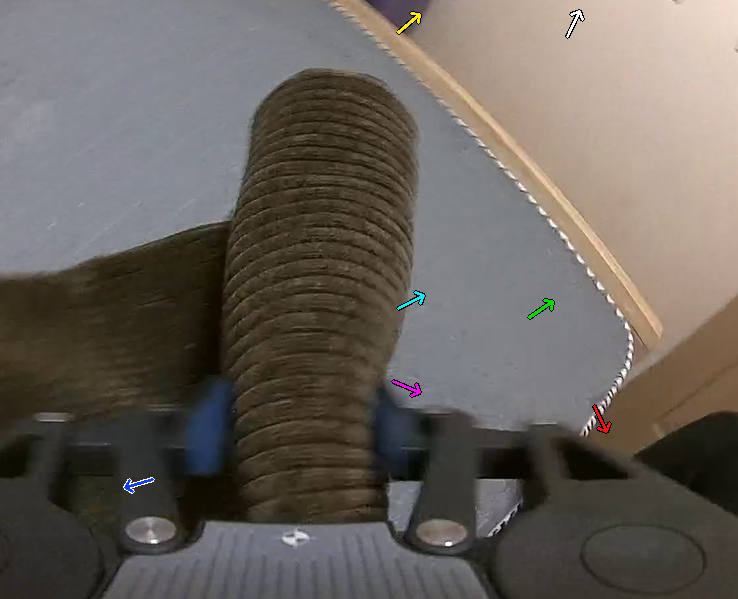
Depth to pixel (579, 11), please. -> 106.9 centimeters
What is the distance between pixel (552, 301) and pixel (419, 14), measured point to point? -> 106.4 centimeters
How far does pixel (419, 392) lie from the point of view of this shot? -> 40.5 centimeters
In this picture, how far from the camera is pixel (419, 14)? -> 131.1 centimeters
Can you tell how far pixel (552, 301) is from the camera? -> 68.2 centimeters
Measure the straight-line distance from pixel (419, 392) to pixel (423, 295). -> 12.2 centimeters
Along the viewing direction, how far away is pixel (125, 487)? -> 6.9 centimeters
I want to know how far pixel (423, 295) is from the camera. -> 49.5 centimeters
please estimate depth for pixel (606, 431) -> 127.4 centimeters
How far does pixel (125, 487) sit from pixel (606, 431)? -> 145.1 centimeters
